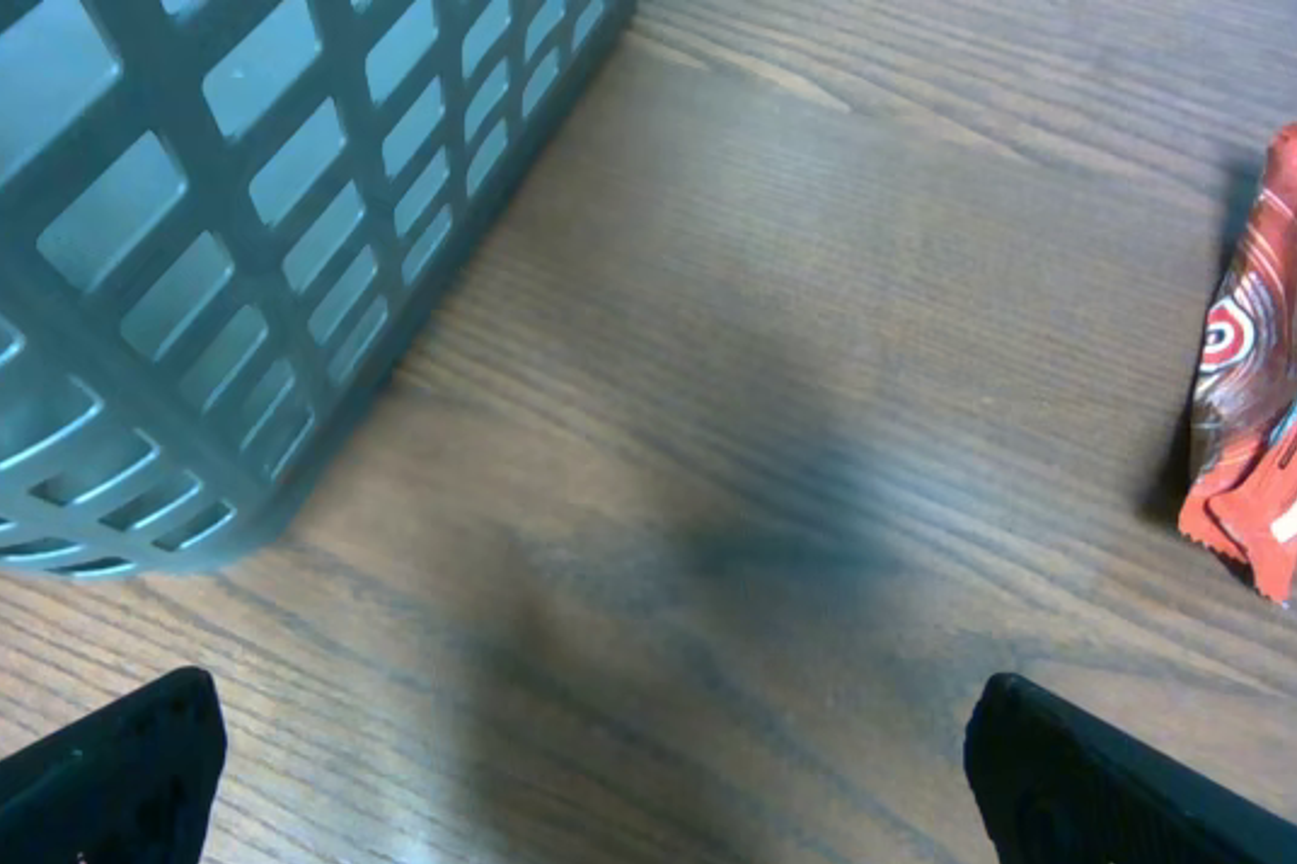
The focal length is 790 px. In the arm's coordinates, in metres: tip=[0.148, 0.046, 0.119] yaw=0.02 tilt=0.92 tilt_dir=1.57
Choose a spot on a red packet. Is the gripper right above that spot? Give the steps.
Red packet: pixel (1281, 352)
Spot straight below the gripper: (575, 774)
Offset right in the picture ≈ 0.214 m
Offset up in the picture ≈ 0.118 m
Picture right, in the arm's axes = (cos(yaw), sin(yaw)) = (cos(0.02), sin(0.02)) = (1.000, 0.020)
Picture up, in the arm's axes = (-sin(yaw), cos(yaw)) = (-0.020, 1.000)
Move = offset right * picture right + offset up * picture up = 0.214 * (1.000, 0.020) + 0.118 * (-0.020, 1.000) = (0.212, 0.122) m
Target = tip + move = (0.148, 0.046) + (0.212, 0.122) = (0.360, 0.168) m
Length of the move = sqrt(0.212^2 + 0.122^2) = 0.245 m
Lined up (within 0.02 m)? 0.245 >= 0.02, so no
